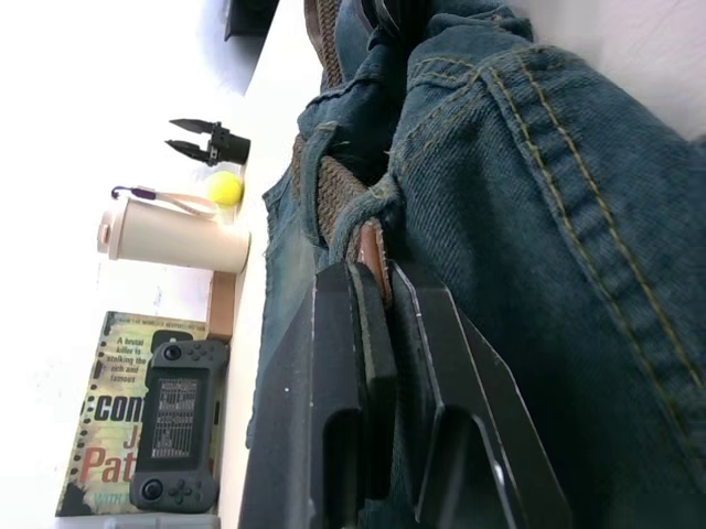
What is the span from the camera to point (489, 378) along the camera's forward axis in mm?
63

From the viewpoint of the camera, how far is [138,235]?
561mm

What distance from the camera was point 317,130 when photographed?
16.1 cm

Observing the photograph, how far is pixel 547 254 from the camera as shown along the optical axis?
0.087 meters

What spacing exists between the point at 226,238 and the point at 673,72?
0.568 m

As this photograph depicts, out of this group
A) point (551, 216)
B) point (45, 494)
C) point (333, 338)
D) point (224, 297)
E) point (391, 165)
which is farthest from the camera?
point (224, 297)

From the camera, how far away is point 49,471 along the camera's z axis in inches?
20.13

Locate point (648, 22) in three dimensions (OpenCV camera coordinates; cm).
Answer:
(7.3, -6.0, 10.5)

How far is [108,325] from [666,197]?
0.665 m

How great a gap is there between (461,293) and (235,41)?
1.105 m

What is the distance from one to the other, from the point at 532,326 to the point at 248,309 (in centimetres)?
49.2

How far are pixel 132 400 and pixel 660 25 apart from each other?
631 millimetres

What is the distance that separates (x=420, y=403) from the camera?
0.063m

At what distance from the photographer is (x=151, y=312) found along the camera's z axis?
25.76 inches

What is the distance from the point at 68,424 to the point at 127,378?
8.3 centimetres

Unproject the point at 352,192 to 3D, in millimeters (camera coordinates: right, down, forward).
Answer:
(0, -22, 133)

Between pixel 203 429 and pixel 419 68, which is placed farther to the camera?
pixel 203 429

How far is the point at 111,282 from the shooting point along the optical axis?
65.4 cm

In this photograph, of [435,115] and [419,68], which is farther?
[419,68]

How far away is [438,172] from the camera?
0.320 feet

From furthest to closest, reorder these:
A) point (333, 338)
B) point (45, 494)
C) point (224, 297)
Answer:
point (224, 297) → point (45, 494) → point (333, 338)

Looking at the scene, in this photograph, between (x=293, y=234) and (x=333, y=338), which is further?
(x=293, y=234)

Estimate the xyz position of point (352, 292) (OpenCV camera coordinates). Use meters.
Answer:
(0.000, 0.005, 0.075)
